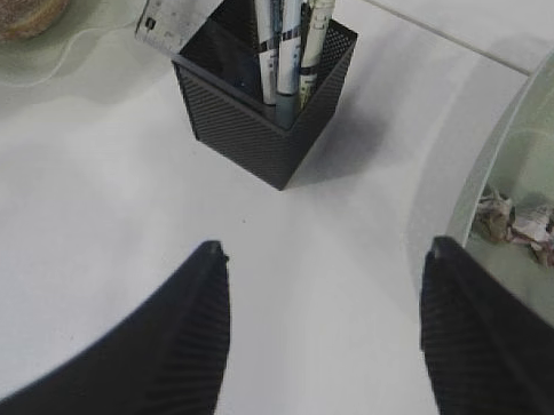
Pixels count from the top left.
My camera shows the ruler at (164, 15); should I move up or down in this frame to point straight at it?

Up

Is the gripper to the left of the ruler at (164, 15) in the image? Reply YES or NO.

NO

How much approach distance remains between the fingertips and the ruler at (164, 15)? (in cm) Round it. Spell it out.

Seventeen centimetres

